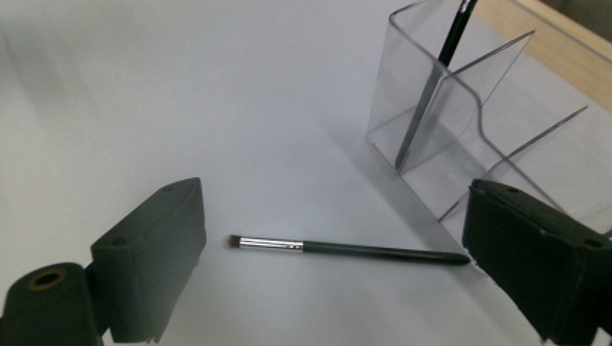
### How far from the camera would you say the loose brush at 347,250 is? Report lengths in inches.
That's 7.7 in.

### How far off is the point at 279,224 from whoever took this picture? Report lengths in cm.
Close to 21.0 cm.

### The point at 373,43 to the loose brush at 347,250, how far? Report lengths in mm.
192 mm or so.

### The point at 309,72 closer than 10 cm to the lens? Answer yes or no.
no

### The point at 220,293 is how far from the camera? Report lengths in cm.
The point at 220,293 sits about 19.2 cm away.

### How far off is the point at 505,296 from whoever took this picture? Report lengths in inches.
Roughly 7.2 in.

